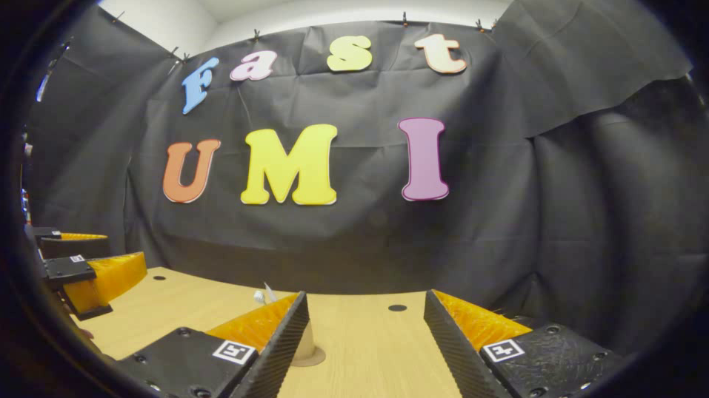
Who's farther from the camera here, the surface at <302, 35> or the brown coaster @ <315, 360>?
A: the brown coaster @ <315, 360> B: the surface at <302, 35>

B

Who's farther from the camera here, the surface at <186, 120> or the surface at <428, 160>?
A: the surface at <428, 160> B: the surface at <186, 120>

B

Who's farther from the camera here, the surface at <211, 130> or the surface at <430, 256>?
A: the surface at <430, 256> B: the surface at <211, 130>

B

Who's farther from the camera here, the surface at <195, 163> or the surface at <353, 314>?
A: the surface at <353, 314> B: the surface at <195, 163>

B

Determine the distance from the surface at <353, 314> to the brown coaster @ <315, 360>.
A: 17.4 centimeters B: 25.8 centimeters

B

